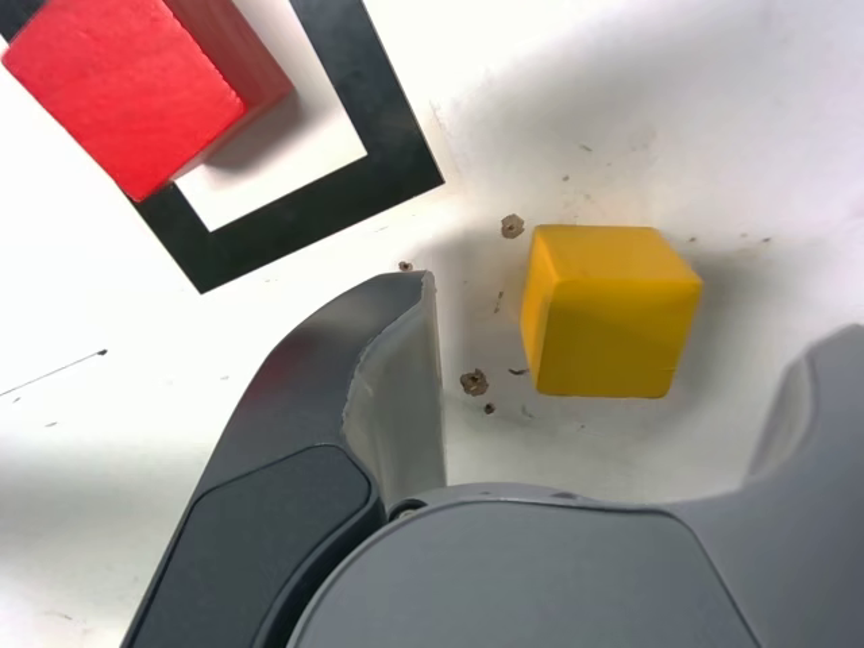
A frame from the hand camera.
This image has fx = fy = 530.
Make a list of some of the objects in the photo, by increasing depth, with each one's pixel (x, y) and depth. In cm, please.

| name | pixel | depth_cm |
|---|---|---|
| red cube | [147, 88] | 11.7 |
| yellow cube | [606, 311] | 13.8 |

